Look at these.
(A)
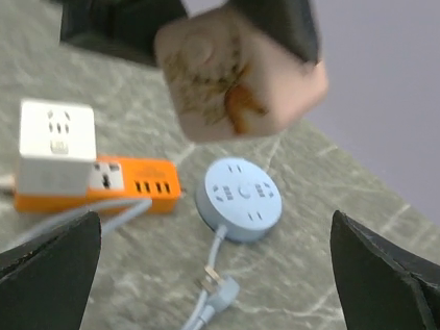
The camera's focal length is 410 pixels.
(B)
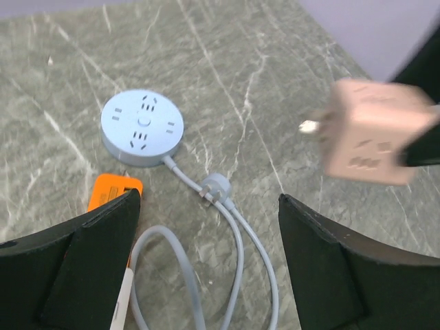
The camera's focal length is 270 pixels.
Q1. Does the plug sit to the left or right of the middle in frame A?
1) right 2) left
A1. 2

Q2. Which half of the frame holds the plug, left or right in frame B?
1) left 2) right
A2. 2

